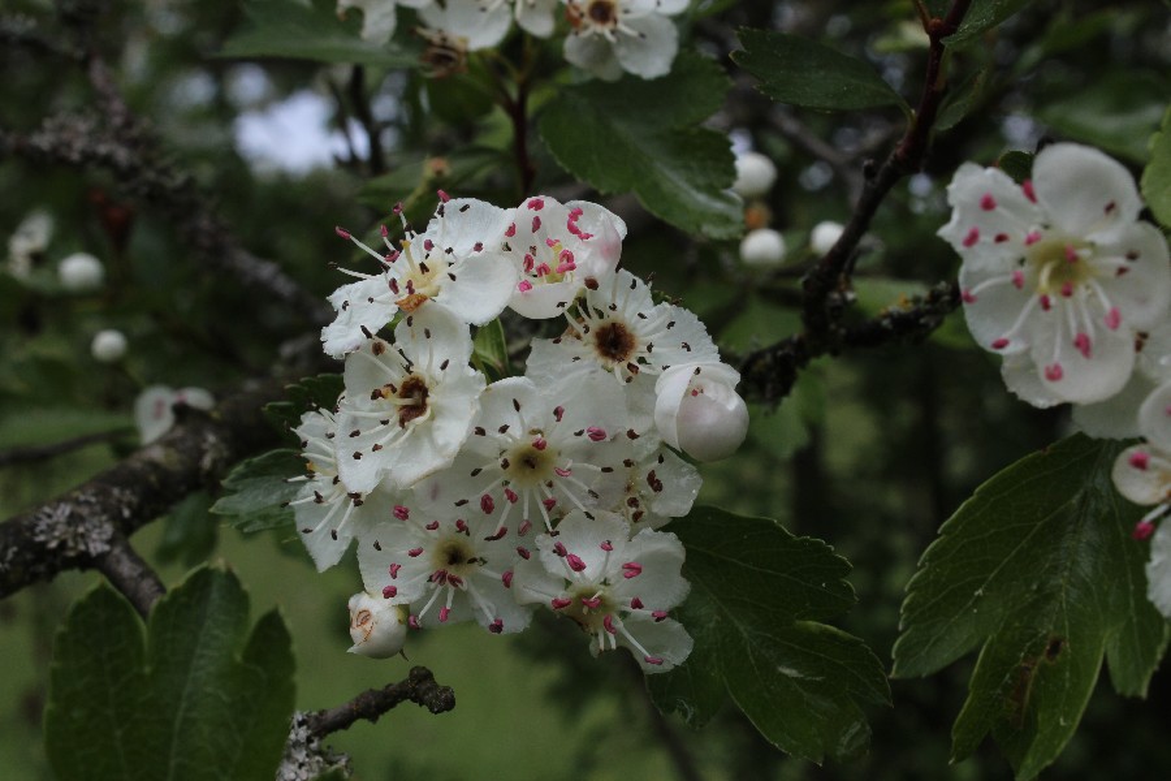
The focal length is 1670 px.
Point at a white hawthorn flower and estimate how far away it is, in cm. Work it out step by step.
Position in the image: (536, 453)
Edges: (430, 505), (625, 411)
Apparent size = √((625 - 430)² + (505 - 411)²) = 216 px
True size ≈ 1.9 cm
Depth = focal length · true size / apparent size = 1670 · 1.9 / 216 = 14.7 cm
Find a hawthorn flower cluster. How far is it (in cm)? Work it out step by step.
Position in the image: (513, 439)
Edges: (489, 205), (528, 622)
Apparent size = √((528 - 489)² + (622 - 205)²) = 419 px
True size ≈ 3.7 cm
Depth = focal length · true size / apparent size = 1670 · 3.7 / 419 = 14.7 cm
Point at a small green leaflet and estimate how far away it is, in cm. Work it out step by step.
Position in the image: (772, 638)
Edges: (696, 508), (842, 758)
Apparent size = √((842 - 696)² + (758 - 508)²) = 290 px
True size ≈ 2.6 cm
Depth = focal length · true size / apparent size = 1670 · 2.6 / 290 = 15.0 cm
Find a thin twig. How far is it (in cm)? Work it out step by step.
Position in the image: (384, 702)
Edges: (307, 724), (449, 686)
Apparent size = √((449 - 307)² + (724 - 686)²) = 147 px
True size ≈ 1.3 cm
Depth = focal length · true size / apparent size = 1670 · 1.3 / 147 = 14.8 cm
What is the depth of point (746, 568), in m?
0.152
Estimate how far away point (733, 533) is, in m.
0.152
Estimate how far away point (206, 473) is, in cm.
19.3
